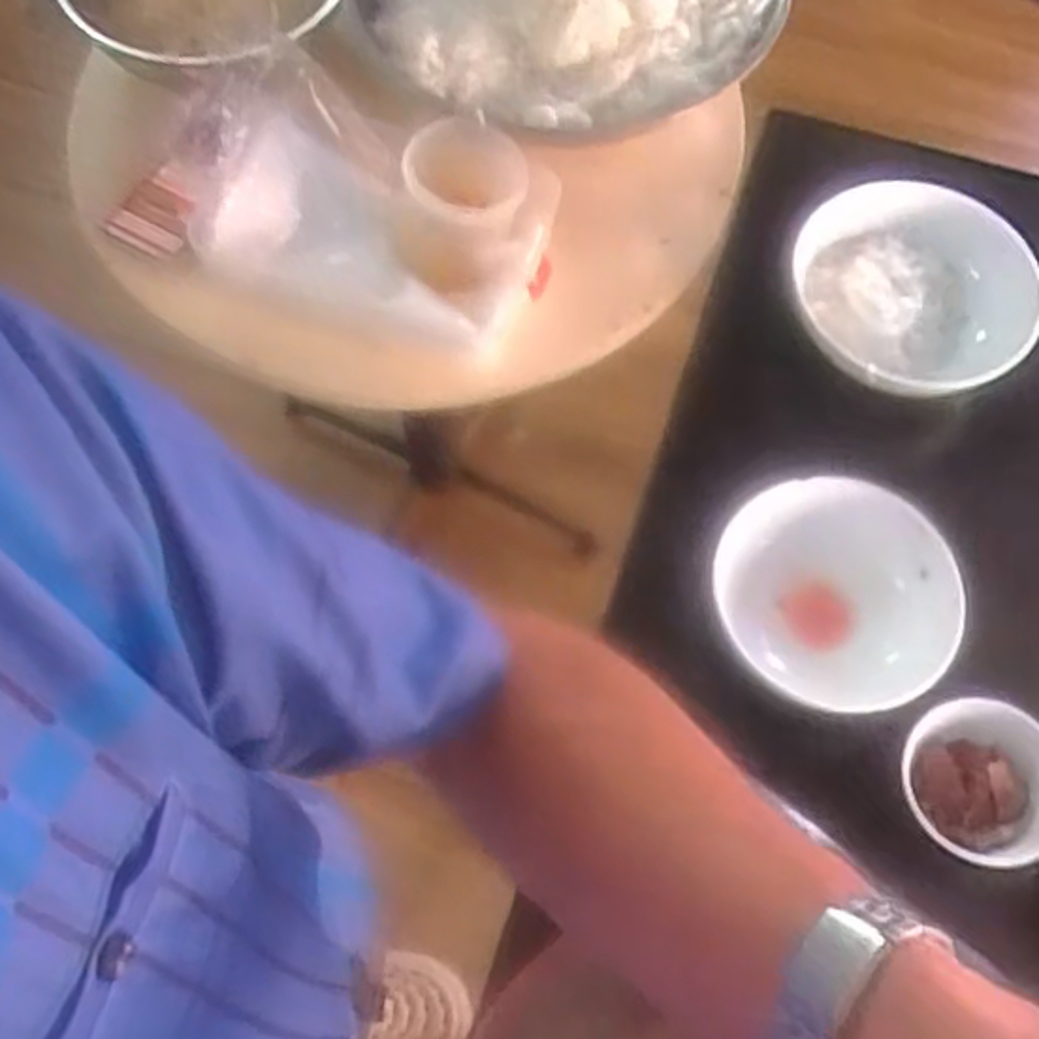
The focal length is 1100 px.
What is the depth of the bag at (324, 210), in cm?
87.0
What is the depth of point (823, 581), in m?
0.735
